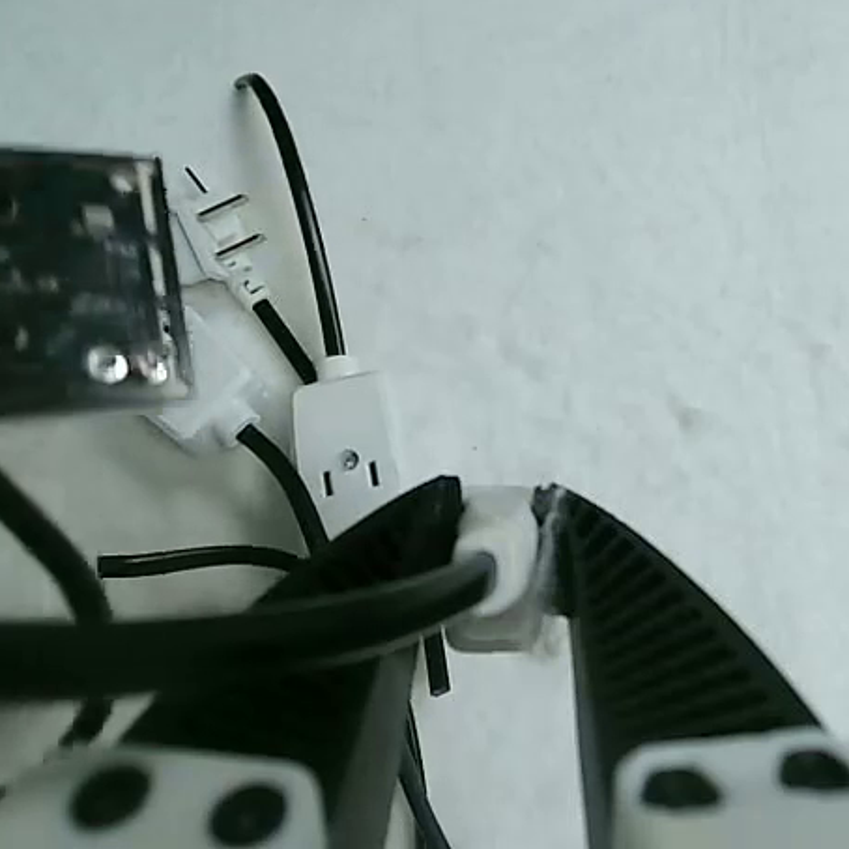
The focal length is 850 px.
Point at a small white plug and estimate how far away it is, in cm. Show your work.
Position in the image: (204, 423)
Edges: (158, 427), (232, 353)
Span in the image = sqrt((232 - 158)^2 + (427 - 353)^2) = 105 px
Actual span ≈ 2.8 cm
Depth = focal length * actual span / span in the image = 850 * 2.8 / 105 = 22.7 cm
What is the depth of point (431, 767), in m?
0.21
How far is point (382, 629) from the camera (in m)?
0.10
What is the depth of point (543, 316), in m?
0.26
